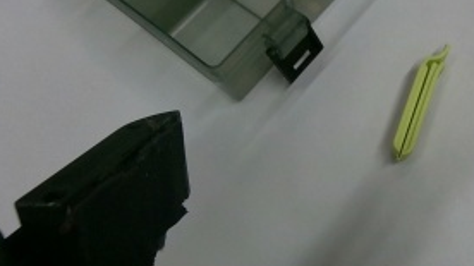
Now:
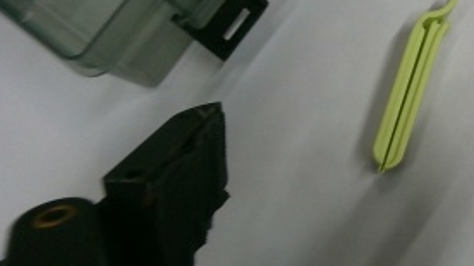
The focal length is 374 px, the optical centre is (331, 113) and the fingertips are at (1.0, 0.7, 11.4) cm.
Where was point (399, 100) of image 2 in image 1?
[411, 110]
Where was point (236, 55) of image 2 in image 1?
[298, 81]
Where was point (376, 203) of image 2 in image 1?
[393, 186]
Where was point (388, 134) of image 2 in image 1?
[404, 132]
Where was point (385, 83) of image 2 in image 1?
[401, 102]
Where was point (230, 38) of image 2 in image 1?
[297, 68]
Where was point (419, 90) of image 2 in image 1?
[425, 105]
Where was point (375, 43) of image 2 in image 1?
[393, 77]
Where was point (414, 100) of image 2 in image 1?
[421, 111]
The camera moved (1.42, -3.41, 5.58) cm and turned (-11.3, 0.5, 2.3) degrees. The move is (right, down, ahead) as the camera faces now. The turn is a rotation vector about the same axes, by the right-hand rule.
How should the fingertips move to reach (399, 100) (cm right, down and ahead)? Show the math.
Match in image 1: (411, 110)
Lens distortion: small
Without the rotation = (411, 110) rotated by (11.3, -0.5, -2.3) degrees = (408, 32)
Disparity in y = 32 - 100 = -68 px
Pixels from centre = 32 - 113 = -81 px
Depth = (focal length × move down - pixels from centre × move ahead) / disparity = (374 × (-3.41) - (-81) × 5.58) / (-68) = (-1275.34 - (-451.98)) / (-68) = -823.36 / (-68) = 12.1 cm
Right of the camera = (x - centre x) × depth / focal length = (399 - 331) × 12.1 / 374 = 2.2 cm
Down from the camera = (y - centre y) × depth / focal length = (100 - 113) × 12.1 / 374 = -0.4 cm
From the fingertips = (right, down, depth) - fingertips = (2.2, -0.4, 12.1) - (1.0, 0.7, 11.4) = (1.2, -1.1, 0.7) cm
Between the fingers? maybe
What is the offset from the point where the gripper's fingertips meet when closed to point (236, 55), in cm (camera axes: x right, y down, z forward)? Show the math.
Match in image 1: (298, 81)
Lens distortion: small
Without the rotation = (298, 81) rotated by (11.3, -0.5, -2.3) degrees = (291, 6)
Disparity in x = 291 - 236 = 55 px
Pixels from centre = 291 - 331 = -40 px
Depth = (focal length × move right - pixels from centre × move ahead) / disparity = (374 × 1.42 - (-40) × 5.58) / 55 = (531.08 - (-223.2)) / 55 = 754.28 / 55 = 13.7 cm
Right of the camera = (x - centre x) × depth / focal length = (236 - 331) × 13.7 / 374 = -3.5 cm
Down from the camera = (y - centre y) × depth / focal length = (55 - 113) × 13.7 / 374 = -2.1 cm
From the fingertips = (right, down, depth) - fingertips = (-3.5, -2.1, 13.7) - (1.0, 0.7, 11.4) = (-4.5, -2.8, 2.3) cm
Between the fingers? no
